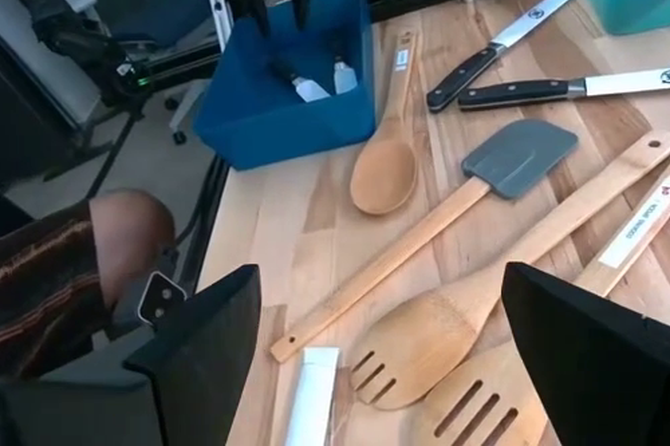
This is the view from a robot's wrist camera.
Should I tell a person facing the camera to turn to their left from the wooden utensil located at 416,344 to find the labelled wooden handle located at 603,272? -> yes
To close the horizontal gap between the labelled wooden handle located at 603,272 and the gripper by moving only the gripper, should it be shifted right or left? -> right
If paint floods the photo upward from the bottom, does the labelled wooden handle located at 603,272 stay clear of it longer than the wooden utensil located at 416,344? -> yes
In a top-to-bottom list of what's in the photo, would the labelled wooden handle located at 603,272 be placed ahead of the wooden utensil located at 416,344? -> yes
